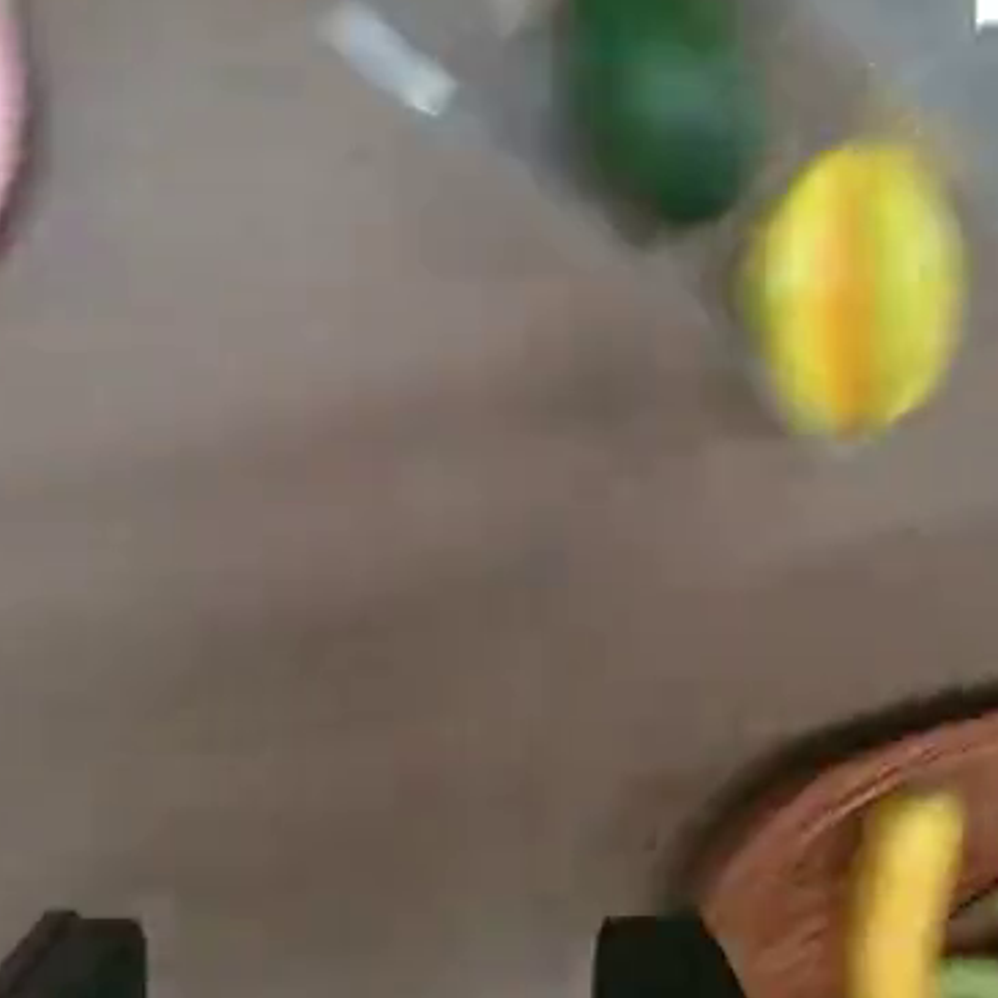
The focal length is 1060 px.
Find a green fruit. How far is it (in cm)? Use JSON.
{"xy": [652, 66], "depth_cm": 34.7}
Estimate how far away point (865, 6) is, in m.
0.428
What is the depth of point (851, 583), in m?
0.506
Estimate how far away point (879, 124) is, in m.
0.443
